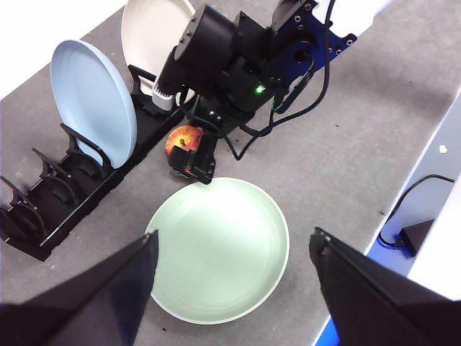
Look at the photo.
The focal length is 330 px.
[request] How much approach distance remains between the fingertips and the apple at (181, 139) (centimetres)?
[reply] That'd be 36.2cm.
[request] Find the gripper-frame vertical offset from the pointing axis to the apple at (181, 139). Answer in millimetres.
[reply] You'd move 52mm down.
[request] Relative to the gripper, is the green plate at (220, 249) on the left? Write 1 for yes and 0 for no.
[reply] 1
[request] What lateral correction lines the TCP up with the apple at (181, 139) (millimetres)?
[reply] Looks like 81mm to the left.
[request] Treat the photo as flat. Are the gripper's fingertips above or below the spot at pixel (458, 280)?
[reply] The gripper's fingertips appear above the spot at pixel (458, 280) in the photo.
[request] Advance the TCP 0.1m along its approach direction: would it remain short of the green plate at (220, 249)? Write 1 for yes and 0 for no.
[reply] 1
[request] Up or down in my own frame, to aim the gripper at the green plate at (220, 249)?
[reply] Move down.
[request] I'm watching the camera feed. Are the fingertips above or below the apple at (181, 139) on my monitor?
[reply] The fingertips appear below the apple at (181, 139) in the camera image.
